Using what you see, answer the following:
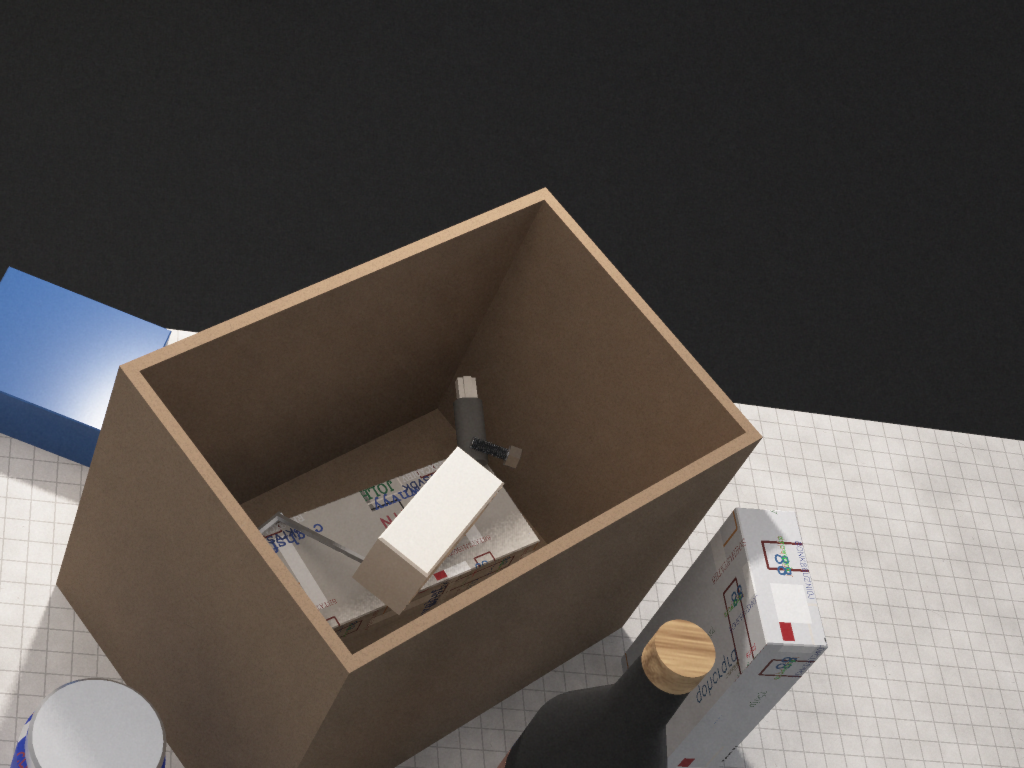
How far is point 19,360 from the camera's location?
1.207 metres

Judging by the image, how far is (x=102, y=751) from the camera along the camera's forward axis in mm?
985

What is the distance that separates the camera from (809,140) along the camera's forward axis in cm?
267.4

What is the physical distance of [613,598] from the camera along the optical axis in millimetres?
1201

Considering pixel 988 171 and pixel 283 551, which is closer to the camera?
pixel 283 551

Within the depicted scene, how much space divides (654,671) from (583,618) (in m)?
0.275

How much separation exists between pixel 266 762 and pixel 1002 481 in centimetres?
66.4

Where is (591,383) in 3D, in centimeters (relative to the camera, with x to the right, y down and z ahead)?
(4.8, 0.0, 120.7)

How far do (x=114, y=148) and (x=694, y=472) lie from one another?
1.340 meters

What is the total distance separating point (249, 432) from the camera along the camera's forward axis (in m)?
1.164

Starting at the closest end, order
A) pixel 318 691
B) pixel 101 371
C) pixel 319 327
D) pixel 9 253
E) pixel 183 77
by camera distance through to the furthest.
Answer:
pixel 318 691 < pixel 319 327 < pixel 101 371 < pixel 9 253 < pixel 183 77

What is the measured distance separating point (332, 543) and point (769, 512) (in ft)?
0.819

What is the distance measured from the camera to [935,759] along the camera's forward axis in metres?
1.306

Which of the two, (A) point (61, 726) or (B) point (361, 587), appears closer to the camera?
(A) point (61, 726)

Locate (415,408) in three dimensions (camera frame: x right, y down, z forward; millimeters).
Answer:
(-64, 16, 1312)

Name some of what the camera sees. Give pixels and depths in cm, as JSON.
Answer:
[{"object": "box", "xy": [745, 629], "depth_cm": 110.9}, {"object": "bolt", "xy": [492, 449], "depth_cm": 122.0}]

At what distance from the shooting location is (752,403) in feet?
7.733

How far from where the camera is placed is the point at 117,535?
1084 millimetres
